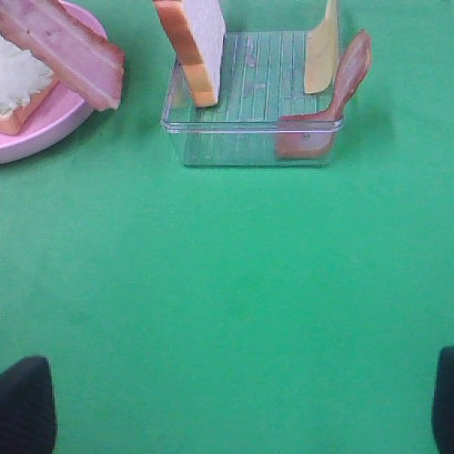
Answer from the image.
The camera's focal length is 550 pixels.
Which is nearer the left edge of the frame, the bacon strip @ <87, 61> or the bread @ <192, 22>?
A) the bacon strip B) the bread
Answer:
A
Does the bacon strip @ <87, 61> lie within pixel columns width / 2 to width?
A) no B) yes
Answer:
A
